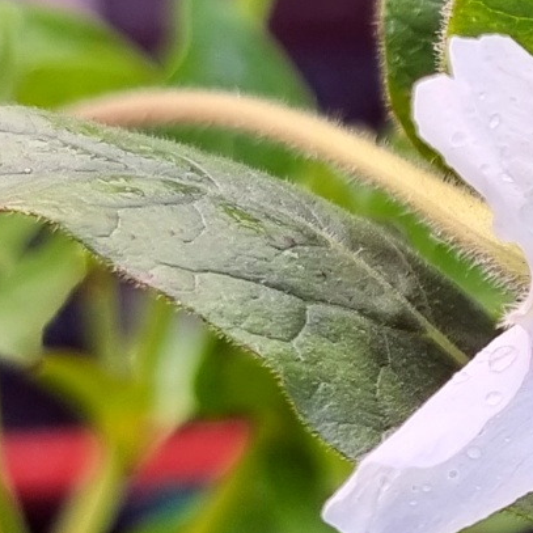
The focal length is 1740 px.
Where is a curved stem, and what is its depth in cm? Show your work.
Position in the image: (321, 146)
Edges: (81, 102), (521, 256)
Size in the image = sqrt((521 - 81)**2 + (256 - 102)**2) = 466 px
True size ~ 2.5 cm
Depth = focal length * true size / size in the image = 1740 * 2.5 / 466 = 9.3 cm
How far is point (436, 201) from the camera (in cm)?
8.7
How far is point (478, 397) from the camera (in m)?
0.075
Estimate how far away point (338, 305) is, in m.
0.082
